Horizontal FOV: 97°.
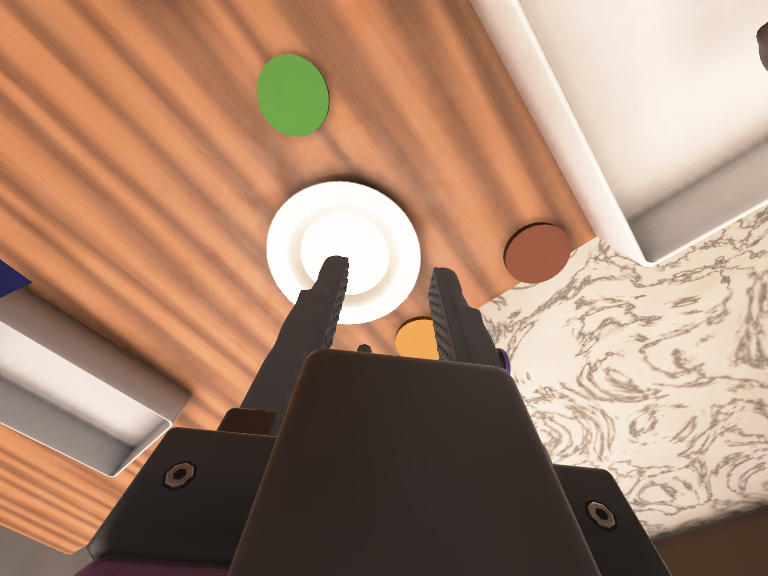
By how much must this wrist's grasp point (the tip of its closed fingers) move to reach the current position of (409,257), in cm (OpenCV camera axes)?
(2.5, -2.8, 20.2)

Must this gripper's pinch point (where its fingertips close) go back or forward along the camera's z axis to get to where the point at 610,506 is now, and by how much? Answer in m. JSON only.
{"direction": "back", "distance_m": 0.112}

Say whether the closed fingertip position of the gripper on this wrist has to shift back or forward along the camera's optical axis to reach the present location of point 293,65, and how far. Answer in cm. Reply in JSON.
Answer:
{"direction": "forward", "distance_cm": 13.1}

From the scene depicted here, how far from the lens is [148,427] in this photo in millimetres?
530

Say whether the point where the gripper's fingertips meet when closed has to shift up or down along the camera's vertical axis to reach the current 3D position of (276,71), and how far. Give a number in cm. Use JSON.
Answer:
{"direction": "up", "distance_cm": 18.7}

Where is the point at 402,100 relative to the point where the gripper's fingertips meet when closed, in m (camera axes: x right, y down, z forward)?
(0.014, -0.169, 0.146)

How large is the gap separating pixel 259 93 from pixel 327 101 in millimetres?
62

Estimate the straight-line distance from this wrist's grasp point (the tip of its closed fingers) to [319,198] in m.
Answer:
0.21

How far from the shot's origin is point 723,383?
54.66 inches

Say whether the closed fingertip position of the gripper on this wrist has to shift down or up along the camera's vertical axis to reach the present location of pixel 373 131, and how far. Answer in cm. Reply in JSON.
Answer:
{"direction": "up", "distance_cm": 14.6}

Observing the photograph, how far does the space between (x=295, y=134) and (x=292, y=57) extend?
62mm

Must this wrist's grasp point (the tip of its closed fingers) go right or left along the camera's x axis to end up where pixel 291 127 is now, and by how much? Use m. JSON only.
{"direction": "left", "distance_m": 0.091}

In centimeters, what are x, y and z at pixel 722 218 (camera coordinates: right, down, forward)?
(28.5, -5.8, 28.5)

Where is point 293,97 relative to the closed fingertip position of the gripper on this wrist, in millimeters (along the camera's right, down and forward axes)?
(-86, -169, 142)

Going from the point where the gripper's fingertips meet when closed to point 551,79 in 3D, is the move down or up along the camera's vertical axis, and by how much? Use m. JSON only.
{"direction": "up", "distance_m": 0.140}

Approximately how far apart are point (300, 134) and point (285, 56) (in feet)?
0.20

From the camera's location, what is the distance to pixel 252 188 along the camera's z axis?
1.169 ft

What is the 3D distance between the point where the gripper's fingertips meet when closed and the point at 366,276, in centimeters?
22.8

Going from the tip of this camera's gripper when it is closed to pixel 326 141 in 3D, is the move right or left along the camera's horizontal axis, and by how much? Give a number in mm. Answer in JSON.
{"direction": "left", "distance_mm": 59}

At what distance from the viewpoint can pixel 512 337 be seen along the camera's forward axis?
130.9cm
